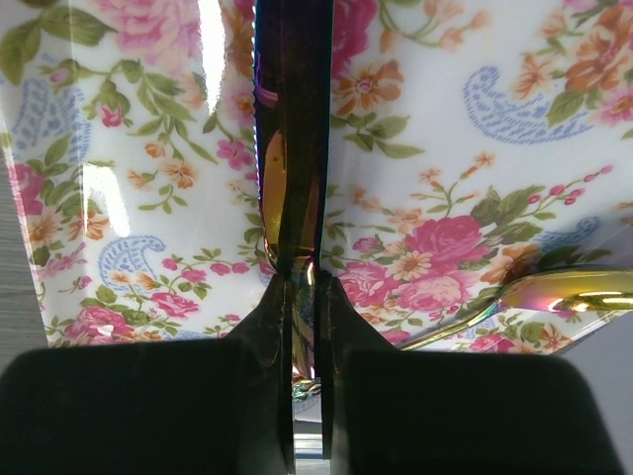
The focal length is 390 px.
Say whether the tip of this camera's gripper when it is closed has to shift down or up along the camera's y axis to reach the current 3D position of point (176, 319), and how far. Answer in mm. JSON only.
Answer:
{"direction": "down", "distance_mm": 19}

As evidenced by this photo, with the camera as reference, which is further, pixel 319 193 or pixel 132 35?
pixel 319 193

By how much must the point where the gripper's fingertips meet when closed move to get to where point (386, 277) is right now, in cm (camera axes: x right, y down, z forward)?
(3.0, -0.2, 0.4)

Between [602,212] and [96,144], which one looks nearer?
[96,144]

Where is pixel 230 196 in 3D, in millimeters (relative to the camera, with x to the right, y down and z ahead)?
(-27, -13, 120)

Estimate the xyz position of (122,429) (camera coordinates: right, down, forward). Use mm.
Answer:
(-15, 15, 30)

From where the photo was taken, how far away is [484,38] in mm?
87

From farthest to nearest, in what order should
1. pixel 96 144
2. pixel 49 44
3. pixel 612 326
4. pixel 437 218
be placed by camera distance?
pixel 612 326, pixel 437 218, pixel 96 144, pixel 49 44

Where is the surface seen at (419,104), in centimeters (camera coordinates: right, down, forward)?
(2.6, -3.4, 9.9)

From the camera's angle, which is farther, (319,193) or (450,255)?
(450,255)

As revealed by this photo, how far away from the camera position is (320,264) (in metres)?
0.15

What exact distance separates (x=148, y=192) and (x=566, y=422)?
4.59 inches

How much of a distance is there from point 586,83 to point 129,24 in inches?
4.31

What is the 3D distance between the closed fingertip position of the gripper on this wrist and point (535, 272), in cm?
9.1

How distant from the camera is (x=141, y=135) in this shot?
0.339 feet

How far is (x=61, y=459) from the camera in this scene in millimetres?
29

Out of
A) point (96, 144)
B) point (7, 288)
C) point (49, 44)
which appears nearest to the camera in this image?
point (49, 44)

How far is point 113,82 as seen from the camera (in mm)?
93

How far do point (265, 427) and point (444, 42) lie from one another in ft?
0.29

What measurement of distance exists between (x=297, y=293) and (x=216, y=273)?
3.6 centimetres

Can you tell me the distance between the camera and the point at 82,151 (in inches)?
4.23

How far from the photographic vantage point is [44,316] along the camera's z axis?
0.467 ft

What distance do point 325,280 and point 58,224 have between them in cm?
8.7

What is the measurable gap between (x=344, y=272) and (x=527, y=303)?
7.7 centimetres

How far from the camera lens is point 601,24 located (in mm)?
86

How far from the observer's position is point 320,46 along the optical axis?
8.5 centimetres

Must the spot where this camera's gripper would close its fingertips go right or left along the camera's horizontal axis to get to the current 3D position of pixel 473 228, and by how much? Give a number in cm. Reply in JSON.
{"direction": "right", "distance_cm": 5.7}
